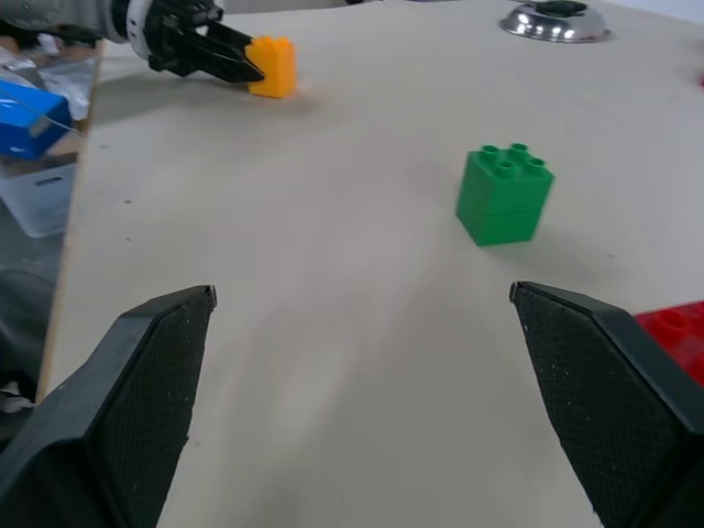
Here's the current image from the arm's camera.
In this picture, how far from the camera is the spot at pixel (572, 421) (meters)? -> Approximately 0.078 meters.
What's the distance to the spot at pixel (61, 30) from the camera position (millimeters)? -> Looks like 373 millimeters.
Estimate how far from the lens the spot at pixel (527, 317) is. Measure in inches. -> I'd say 3.9 inches.
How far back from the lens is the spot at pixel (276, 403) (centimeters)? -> Around 16.2 centimeters.
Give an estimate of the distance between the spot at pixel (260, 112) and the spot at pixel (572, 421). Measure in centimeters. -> That's roughly 34.5 centimeters.
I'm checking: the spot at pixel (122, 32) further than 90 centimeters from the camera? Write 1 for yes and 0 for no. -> 0
